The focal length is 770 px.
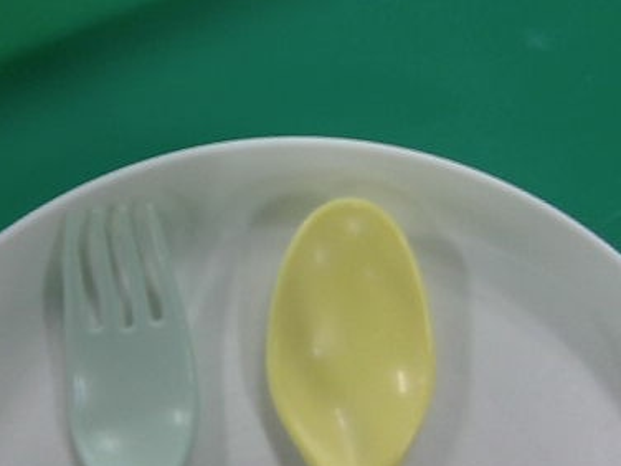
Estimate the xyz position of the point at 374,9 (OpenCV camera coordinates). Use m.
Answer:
(0.015, -0.051, 0.173)

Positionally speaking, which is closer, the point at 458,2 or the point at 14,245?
the point at 14,245

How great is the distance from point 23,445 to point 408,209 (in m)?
0.091

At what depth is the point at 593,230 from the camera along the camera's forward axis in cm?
17.1

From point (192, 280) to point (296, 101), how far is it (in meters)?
0.046

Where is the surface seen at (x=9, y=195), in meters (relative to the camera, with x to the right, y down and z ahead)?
(-0.066, -0.008, 0.167)

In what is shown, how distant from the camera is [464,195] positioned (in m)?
0.153

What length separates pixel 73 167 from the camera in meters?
0.168

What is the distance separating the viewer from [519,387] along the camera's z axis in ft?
0.532

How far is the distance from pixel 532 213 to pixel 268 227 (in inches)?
2.11

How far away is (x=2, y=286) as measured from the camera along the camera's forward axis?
0.503ft

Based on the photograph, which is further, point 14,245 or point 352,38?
point 352,38

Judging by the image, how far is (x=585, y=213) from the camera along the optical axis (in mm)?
172

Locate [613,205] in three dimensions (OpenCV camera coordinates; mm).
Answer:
(68, -6, 172)

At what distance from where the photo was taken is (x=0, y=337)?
0.507 feet

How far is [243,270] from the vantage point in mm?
162

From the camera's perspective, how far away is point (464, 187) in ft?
0.498

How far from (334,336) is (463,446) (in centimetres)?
3.7

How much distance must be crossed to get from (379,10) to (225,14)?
3.5cm

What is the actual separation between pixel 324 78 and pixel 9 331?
0.086 m
